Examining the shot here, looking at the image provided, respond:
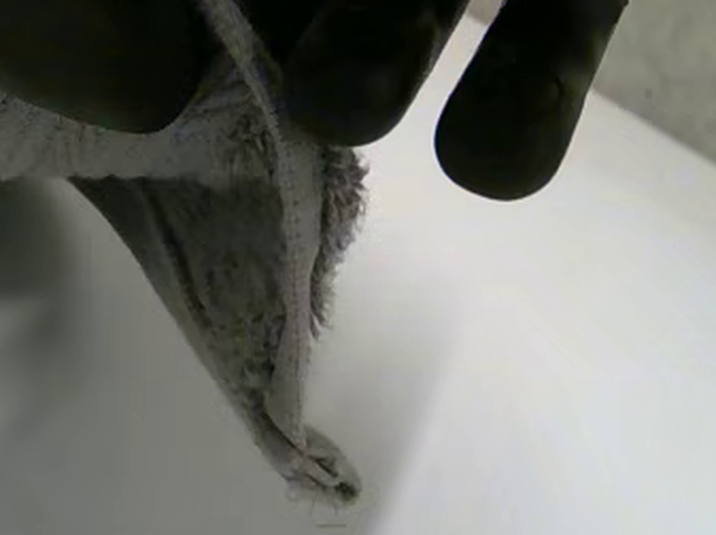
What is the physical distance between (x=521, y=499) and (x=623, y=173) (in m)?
0.303

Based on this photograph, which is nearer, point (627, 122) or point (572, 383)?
point (572, 383)

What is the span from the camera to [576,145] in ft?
1.590

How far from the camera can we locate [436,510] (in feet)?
0.677

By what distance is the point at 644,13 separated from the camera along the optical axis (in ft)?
1.945

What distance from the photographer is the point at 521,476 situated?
233 millimetres

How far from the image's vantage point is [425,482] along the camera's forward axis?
21.1cm

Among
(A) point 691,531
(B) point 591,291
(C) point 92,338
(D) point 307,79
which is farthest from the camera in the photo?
(B) point 591,291

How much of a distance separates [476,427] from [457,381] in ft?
0.054

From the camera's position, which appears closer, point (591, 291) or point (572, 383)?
point (572, 383)

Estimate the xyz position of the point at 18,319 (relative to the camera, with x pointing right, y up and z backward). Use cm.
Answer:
(-7.4, -1.2, -17.6)

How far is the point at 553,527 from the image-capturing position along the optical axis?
225 mm

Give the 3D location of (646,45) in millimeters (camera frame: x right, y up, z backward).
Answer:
(198, 155, -601)

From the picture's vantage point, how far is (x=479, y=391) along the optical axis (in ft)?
0.824

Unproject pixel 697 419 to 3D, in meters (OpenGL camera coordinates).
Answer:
(0.113, -0.050, -0.305)

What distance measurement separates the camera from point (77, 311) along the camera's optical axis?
0.187 meters

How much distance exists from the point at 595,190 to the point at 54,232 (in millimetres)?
309

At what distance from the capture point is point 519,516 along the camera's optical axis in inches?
8.68

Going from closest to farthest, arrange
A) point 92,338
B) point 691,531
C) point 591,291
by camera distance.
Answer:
point 92,338 → point 691,531 → point 591,291

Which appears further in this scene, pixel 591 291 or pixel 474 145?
pixel 591 291

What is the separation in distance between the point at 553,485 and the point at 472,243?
0.107 meters

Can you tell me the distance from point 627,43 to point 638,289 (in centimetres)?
30.1

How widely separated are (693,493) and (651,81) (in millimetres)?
407
